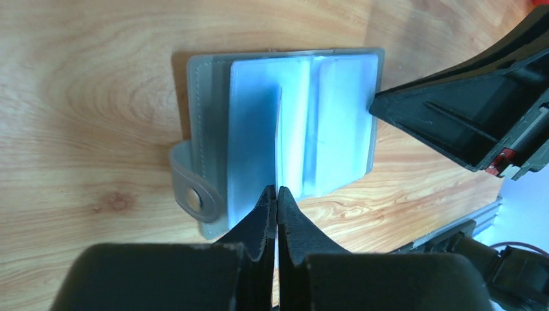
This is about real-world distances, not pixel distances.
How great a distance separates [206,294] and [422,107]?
0.647 feet

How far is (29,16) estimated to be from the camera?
0.094 metres

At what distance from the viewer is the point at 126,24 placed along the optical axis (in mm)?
112

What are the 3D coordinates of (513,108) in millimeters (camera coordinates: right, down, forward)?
(140, -30, 166)

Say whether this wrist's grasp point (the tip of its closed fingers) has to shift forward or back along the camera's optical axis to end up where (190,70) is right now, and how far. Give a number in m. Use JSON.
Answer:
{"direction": "back", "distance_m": 0.019}

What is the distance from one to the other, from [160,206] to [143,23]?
0.283 feet

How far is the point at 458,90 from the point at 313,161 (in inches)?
4.00

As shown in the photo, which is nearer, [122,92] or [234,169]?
[122,92]

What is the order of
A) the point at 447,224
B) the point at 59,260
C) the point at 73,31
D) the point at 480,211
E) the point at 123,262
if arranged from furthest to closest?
the point at 480,211, the point at 447,224, the point at 59,260, the point at 73,31, the point at 123,262

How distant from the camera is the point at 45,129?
106 mm

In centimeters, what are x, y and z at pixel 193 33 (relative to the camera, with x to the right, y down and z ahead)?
(-4.0, -5.8, 12.8)

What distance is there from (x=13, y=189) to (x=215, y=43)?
10.2cm

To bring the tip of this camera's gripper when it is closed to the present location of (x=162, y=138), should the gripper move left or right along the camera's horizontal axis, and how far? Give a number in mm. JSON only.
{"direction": "left", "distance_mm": 55}

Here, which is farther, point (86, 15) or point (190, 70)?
point (190, 70)

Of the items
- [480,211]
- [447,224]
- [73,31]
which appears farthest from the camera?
[480,211]

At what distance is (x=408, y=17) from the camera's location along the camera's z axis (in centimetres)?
22.3

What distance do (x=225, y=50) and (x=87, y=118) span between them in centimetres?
6.9

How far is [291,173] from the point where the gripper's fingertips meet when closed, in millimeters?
31

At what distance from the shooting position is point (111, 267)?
31 millimetres

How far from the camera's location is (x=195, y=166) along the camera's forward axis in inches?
5.71

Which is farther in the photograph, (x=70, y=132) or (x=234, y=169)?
(x=234, y=169)

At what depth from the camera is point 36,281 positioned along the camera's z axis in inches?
4.74

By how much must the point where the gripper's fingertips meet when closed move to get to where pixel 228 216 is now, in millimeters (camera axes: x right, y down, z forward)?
(-27, 16, 9)

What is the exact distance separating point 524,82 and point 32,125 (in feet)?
0.787

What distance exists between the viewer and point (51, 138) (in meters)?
0.108

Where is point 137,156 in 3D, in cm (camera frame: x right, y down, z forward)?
(-6.6, -0.1, 13.0)

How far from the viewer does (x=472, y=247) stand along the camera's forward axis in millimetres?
445
